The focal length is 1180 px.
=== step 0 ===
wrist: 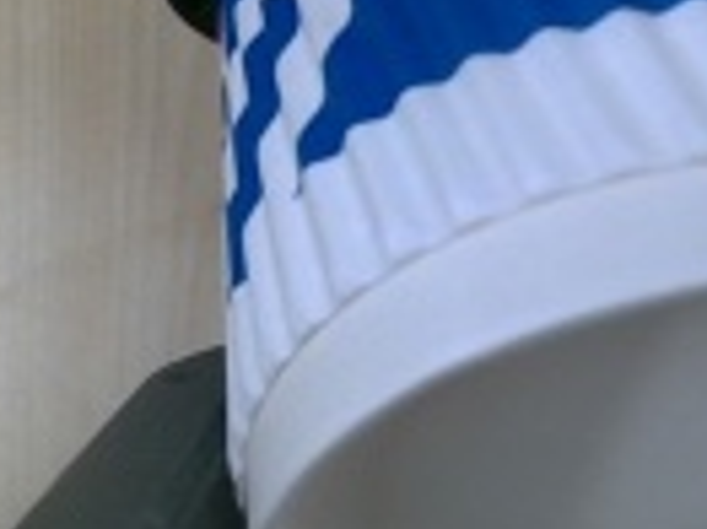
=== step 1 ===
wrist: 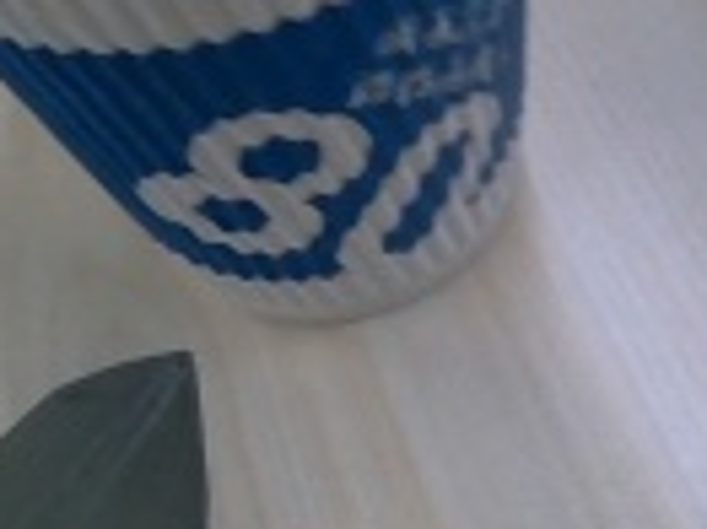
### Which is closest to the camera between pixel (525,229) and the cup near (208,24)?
cup near (208,24)

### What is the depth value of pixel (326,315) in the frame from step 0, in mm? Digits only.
64

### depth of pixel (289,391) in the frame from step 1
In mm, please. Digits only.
175

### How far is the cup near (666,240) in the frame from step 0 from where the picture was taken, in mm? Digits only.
55

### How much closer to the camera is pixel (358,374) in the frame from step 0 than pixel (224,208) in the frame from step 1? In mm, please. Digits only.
88

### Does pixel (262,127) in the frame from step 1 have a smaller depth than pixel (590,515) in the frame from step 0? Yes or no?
No.

